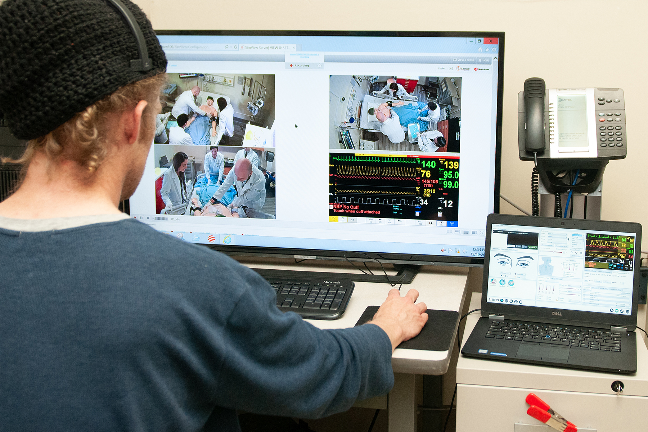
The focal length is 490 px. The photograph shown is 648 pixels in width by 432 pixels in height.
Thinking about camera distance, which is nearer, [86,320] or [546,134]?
[86,320]

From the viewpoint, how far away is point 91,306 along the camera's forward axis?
1.76ft

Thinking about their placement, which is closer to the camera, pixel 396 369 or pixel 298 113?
pixel 396 369

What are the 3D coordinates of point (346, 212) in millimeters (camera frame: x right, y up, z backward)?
(62, 8, -1343)

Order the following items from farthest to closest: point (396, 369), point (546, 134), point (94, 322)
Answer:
1. point (546, 134)
2. point (396, 369)
3. point (94, 322)

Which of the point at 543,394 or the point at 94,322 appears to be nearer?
the point at 94,322

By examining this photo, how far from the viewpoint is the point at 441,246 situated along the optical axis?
1309mm

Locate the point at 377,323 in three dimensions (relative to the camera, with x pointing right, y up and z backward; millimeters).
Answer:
(100, -200, -925)

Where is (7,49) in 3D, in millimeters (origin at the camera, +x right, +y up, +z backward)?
(-370, 195, -578)

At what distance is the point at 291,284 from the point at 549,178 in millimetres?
670

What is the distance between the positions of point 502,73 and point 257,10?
2.57ft

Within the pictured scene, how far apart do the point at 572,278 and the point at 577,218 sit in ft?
0.50

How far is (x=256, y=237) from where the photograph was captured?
55.6 inches

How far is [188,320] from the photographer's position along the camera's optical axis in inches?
22.4

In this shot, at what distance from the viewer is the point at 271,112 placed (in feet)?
4.41

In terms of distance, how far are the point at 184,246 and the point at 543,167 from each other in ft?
2.96

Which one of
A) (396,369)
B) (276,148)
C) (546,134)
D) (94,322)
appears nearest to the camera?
(94,322)

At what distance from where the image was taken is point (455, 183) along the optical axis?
1.27 metres

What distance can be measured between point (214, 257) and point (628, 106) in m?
1.26

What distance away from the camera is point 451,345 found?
0.94 meters

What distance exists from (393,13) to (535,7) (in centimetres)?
39

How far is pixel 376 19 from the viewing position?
4.85 ft

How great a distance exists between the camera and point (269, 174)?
1.37 metres
